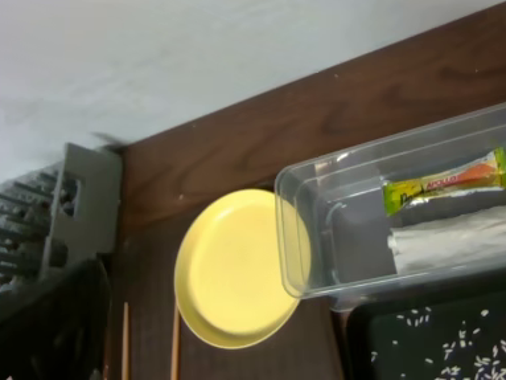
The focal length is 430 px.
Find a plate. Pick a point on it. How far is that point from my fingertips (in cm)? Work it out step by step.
Where the fingertips would meet: at (313, 297), depth ~ 9.5 cm
Plate: at (237, 306), depth ~ 51.4 cm
Ahead = object depth - fingertip depth = 51.4 - 9.5 = 41.9 cm
Right of the fingertips ~ -9.3 cm
Down from the fingertips ~ 16.5 cm
Distance = sqrt(ahead**2 + right**2 + down**2) = sqrt(41.9**2 + (-9.3)**2 + 16.5**2) = 46.0 cm
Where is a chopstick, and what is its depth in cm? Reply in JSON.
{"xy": [176, 327], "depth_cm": 53.3}
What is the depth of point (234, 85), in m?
0.62
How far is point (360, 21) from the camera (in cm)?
54.9
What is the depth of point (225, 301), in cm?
52.2
